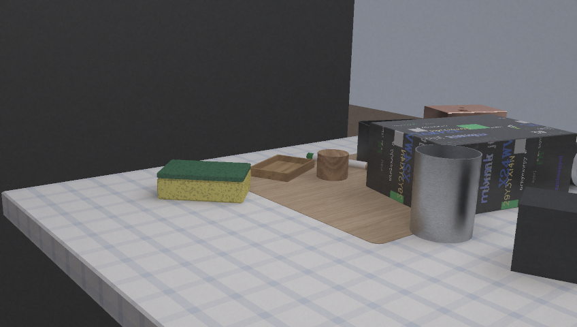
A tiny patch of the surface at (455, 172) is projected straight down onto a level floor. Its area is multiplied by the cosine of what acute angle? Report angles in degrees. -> 90°.
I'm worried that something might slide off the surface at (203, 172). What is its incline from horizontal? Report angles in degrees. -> 1°.
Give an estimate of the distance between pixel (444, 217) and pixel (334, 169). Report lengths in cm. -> 21 cm.
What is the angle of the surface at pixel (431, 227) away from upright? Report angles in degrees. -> 1°.
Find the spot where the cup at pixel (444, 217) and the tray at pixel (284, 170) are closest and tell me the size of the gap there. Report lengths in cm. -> 19 cm.
